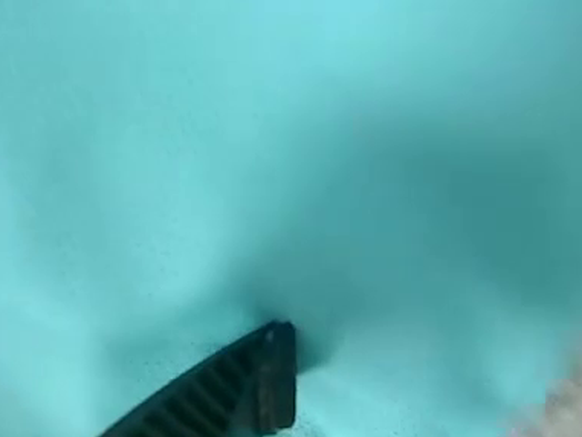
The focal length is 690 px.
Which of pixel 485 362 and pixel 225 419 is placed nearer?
pixel 225 419

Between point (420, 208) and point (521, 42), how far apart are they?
0.033m

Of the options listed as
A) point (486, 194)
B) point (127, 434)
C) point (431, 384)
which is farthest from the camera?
point (431, 384)

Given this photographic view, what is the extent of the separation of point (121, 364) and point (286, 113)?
0.202 feet

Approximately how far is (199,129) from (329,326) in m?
0.046

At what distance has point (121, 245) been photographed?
134 mm

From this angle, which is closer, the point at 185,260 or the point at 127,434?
the point at 127,434

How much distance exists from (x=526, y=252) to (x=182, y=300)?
0.219ft

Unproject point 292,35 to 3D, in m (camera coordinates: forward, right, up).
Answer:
(0.110, 0.000, 0.029)

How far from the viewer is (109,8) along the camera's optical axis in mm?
113

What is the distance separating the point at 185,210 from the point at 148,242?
11 mm

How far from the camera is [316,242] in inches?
5.01

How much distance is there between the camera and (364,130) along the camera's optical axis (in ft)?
0.380

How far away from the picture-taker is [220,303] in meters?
0.137

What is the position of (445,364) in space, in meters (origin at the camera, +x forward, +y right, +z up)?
(0.137, 0.031, -0.029)

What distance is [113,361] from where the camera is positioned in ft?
0.457

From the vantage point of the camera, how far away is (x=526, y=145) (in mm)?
114

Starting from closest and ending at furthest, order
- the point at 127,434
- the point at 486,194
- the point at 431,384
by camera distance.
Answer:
the point at 127,434 < the point at 486,194 < the point at 431,384

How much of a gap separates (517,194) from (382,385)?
0.162 feet

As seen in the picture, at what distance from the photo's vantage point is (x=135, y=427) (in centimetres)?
9.9

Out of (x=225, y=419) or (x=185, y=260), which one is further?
(x=185, y=260)

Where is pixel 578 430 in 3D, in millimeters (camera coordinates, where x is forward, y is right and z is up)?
(142, 61, -45)

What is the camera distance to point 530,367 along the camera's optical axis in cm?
13.5
